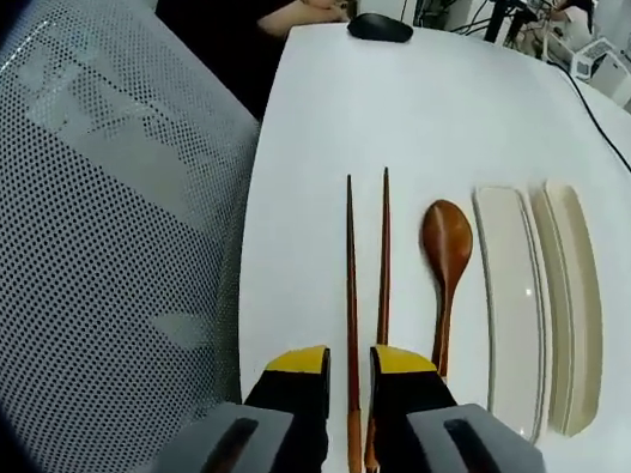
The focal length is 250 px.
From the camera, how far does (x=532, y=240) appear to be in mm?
157

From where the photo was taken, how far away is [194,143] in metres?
0.181

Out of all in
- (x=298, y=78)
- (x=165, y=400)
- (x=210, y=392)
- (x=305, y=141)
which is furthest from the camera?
(x=298, y=78)

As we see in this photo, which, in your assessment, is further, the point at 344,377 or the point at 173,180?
the point at 173,180

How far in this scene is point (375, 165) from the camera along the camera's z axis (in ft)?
0.654

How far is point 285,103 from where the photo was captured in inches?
9.54

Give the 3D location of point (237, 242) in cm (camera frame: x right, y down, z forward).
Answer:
(-7.0, 0.5, 22.1)

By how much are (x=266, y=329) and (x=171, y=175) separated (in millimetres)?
130

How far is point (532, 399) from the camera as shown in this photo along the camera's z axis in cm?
11.0

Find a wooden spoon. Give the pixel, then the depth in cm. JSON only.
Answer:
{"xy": [447, 254], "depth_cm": 15.6}

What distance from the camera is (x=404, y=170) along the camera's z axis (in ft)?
0.640

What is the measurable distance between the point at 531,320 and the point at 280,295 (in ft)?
0.634

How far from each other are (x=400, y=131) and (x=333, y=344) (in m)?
0.191

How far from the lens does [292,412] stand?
0.063 meters

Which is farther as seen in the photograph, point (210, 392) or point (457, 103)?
point (457, 103)

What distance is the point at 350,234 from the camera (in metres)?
0.178

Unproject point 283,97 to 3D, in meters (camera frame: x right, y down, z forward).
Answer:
(-0.039, -0.152, 0.247)

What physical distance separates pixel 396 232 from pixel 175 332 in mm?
179
